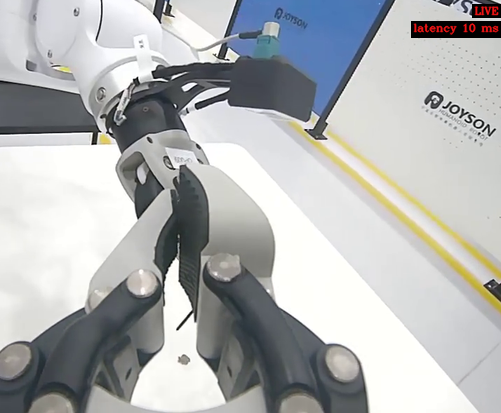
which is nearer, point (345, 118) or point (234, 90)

Point (234, 90)

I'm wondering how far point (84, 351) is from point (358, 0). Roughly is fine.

2.1 meters

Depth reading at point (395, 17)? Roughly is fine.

1.7 meters

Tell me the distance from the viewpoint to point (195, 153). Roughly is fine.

0.3 meters

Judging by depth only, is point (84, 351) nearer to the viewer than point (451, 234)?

Yes

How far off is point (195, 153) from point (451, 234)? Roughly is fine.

1.8 meters

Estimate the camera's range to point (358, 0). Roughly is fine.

1.8 meters

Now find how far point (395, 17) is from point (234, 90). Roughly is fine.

1.8 meters

